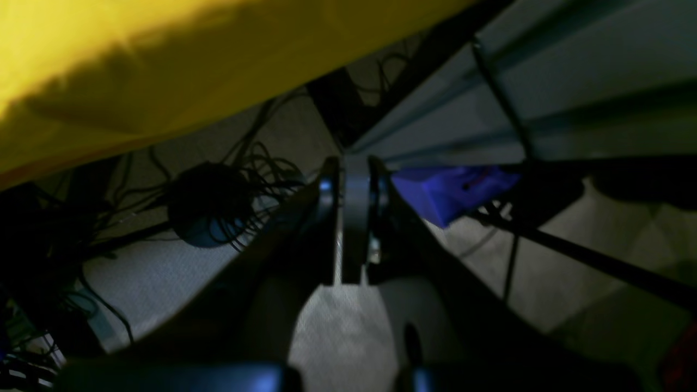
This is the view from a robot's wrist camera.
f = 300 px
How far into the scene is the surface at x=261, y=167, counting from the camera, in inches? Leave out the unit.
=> 34
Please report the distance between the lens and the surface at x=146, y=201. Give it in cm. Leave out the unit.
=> 85
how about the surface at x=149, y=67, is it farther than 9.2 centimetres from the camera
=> Yes.
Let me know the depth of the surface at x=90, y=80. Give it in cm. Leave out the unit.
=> 14
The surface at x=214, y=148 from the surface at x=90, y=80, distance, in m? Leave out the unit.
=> 0.77
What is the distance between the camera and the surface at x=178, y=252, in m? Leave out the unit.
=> 0.88
